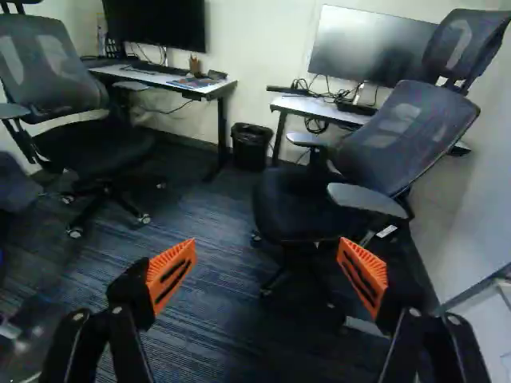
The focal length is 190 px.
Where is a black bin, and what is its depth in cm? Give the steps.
Pixel: (251, 139)
Edge pixels: (245, 169), (253, 124)
Apparent span = √((253 - 245)² + (169 - 124)²) = 46 px
Actual span ≈ 42.0 cm
Distance from the camera = focal length · actual span / apparent span = 190 · 42.0 / 46 = 173.5 cm
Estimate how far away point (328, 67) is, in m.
1.300
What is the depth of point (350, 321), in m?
0.917
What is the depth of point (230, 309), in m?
0.953
